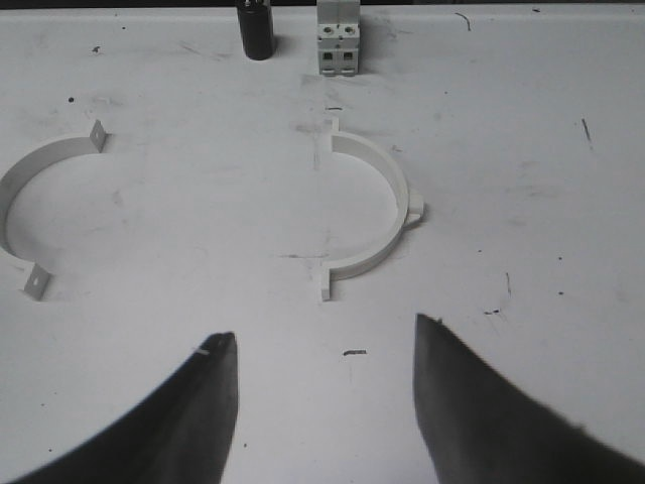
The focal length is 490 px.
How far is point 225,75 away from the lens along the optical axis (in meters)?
0.456

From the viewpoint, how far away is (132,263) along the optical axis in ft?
1.199

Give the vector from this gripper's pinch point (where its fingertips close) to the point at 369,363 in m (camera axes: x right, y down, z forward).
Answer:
(0.030, 0.055, 0.208)

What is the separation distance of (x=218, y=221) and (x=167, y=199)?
1.84 inches

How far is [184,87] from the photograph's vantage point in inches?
17.71

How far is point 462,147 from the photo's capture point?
16.09 inches

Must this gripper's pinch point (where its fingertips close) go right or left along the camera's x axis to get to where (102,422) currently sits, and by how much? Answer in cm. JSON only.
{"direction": "left", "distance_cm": 13.8}

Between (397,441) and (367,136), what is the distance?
0.237 metres

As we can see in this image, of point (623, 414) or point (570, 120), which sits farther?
point (570, 120)

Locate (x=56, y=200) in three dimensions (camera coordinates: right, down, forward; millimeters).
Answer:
(-206, -24, 394)

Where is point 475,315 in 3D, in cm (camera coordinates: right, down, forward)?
(10.6, 5.8, 33.8)

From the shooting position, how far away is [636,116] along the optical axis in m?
0.419

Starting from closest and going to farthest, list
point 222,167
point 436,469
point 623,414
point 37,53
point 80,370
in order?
point 436,469 → point 623,414 → point 80,370 → point 222,167 → point 37,53

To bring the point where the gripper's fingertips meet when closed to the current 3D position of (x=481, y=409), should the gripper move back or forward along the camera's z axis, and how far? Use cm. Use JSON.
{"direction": "back", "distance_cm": 3.8}

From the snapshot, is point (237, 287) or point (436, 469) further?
point (237, 287)

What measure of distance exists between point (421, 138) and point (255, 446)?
0.874 ft

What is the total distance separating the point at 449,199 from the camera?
0.385 metres

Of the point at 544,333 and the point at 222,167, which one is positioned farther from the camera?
the point at 222,167

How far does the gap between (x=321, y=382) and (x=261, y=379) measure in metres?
0.039

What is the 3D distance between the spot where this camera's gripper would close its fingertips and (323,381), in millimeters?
213

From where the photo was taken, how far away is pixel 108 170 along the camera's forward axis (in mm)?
407

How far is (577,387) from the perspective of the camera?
313 mm

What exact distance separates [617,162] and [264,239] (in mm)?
284

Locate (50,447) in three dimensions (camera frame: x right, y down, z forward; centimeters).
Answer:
(-16.4, 13.3, 30.6)

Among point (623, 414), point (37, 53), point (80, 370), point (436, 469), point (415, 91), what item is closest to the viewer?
point (436, 469)

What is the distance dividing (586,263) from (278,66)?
0.305 meters

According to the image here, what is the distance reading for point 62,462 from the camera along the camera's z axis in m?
0.067
